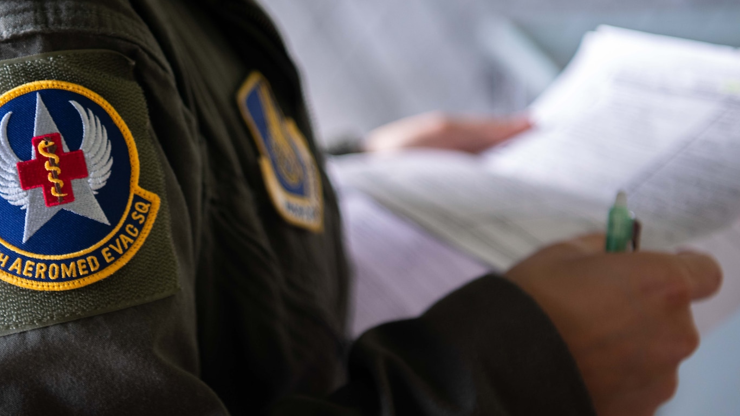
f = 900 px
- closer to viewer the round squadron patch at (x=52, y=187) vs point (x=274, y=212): round squadron patch at (x=52, y=187)
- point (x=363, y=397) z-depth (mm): 425
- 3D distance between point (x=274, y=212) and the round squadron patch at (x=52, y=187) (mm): 162
